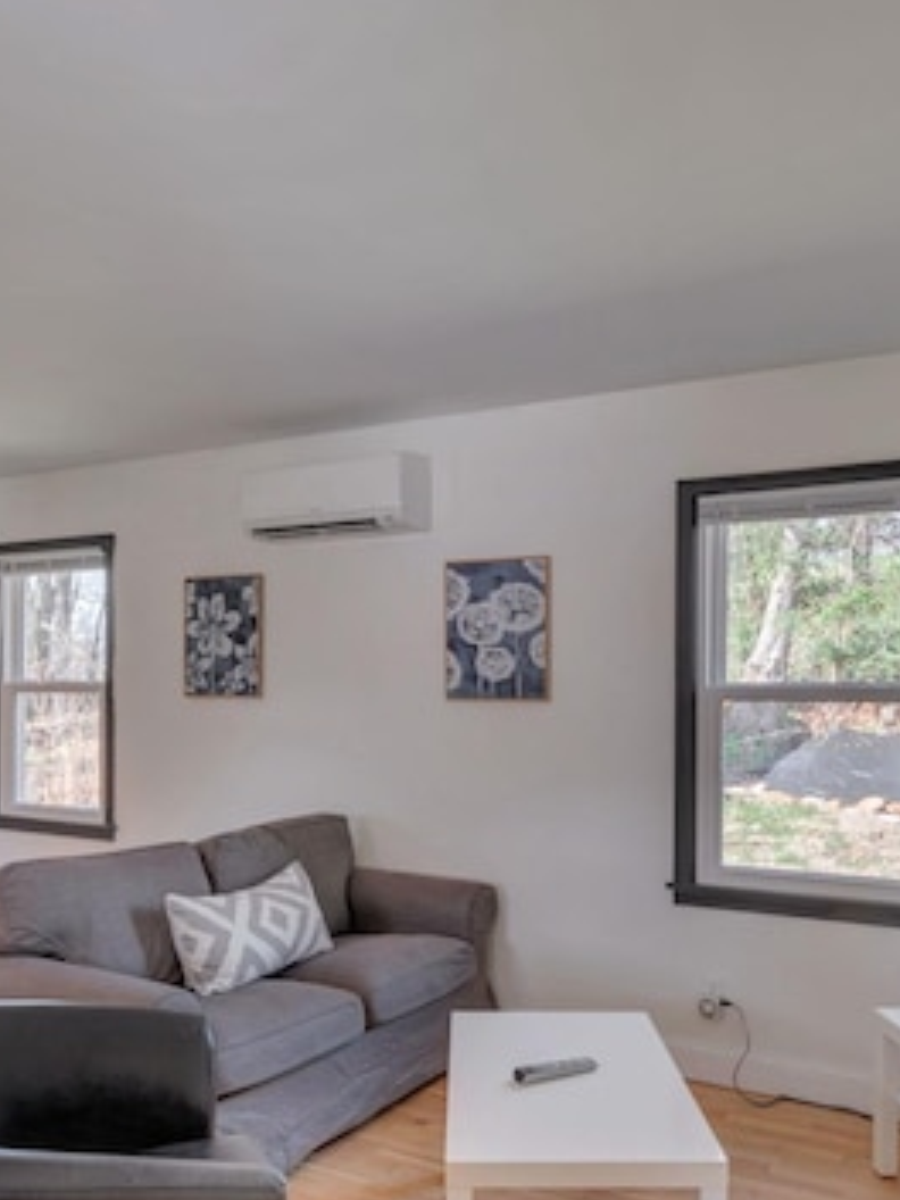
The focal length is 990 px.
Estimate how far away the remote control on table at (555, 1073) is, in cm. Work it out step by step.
Edges: (512, 1078), (598, 1063)
True span ≈ 20.8 cm
Span in the image = √((598 - 512)² + (1078 - 1063)²) = 87 px
Depth = focal length × true span / span in the image = 990 × 20.8 / 87 = 236.7 cm
